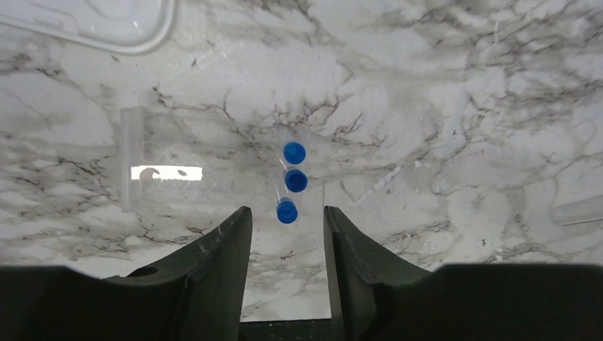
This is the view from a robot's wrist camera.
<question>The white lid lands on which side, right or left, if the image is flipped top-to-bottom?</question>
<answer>Left</answer>
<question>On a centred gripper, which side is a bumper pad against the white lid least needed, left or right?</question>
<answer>Right</answer>
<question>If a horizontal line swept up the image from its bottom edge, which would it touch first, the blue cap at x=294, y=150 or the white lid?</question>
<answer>The blue cap</answer>
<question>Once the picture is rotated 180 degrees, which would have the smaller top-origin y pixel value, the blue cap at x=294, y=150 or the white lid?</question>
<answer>The blue cap</answer>
